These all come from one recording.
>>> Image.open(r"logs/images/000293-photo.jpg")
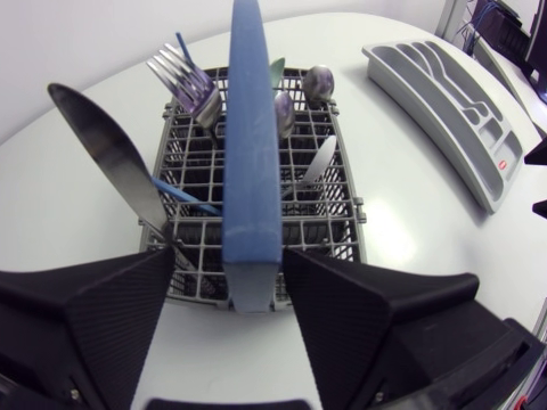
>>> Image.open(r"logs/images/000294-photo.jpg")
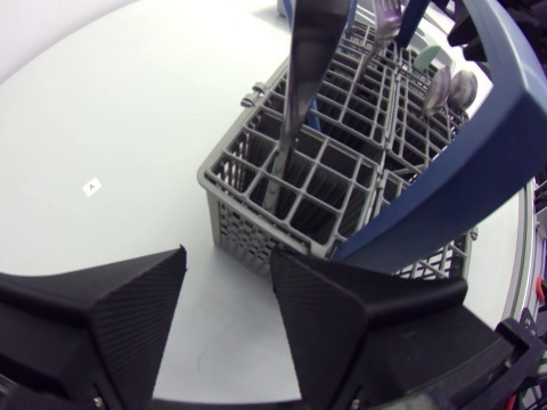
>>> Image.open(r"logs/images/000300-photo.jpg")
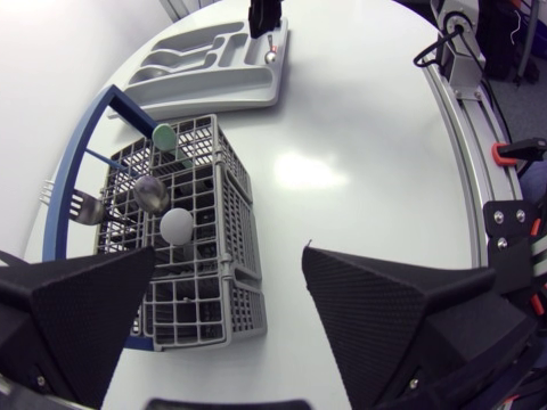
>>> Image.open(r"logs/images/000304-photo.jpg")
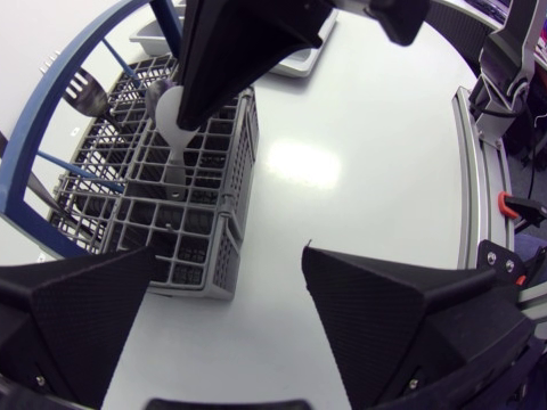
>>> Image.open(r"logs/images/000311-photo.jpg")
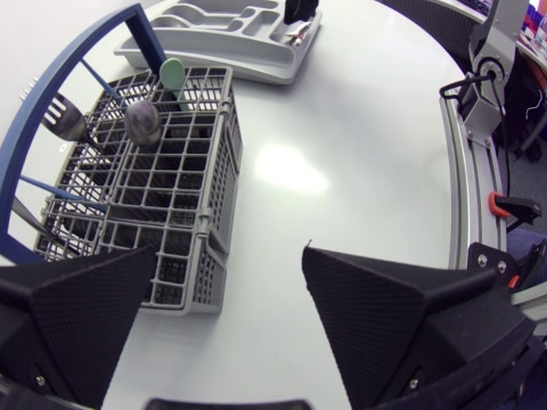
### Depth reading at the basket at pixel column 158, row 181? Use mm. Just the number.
172

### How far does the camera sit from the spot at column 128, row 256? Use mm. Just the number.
77

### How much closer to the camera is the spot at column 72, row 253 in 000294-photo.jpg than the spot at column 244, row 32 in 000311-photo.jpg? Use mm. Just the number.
209

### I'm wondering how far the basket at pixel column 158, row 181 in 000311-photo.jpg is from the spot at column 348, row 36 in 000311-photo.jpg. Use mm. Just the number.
500

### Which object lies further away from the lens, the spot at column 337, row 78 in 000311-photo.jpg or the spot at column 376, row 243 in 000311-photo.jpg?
spot at column 337, row 78 in 000311-photo.jpg

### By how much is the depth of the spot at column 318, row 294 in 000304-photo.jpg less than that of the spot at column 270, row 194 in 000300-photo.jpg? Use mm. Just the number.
239

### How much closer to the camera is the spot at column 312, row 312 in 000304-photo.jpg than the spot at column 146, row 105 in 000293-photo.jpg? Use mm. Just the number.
130

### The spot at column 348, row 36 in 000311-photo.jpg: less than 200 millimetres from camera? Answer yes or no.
No

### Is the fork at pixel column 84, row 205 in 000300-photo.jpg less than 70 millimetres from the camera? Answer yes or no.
No

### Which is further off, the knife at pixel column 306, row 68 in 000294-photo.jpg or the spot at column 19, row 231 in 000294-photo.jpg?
spot at column 19, row 231 in 000294-photo.jpg

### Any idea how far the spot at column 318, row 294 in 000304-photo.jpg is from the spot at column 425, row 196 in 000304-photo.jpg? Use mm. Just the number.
265

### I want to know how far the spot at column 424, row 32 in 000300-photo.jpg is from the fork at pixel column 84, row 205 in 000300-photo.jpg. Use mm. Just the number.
653

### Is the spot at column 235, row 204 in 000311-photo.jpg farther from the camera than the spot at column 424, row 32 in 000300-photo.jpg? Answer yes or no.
No

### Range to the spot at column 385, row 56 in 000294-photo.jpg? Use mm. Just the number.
171

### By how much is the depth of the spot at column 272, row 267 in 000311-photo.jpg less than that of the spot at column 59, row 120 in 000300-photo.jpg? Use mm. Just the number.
265

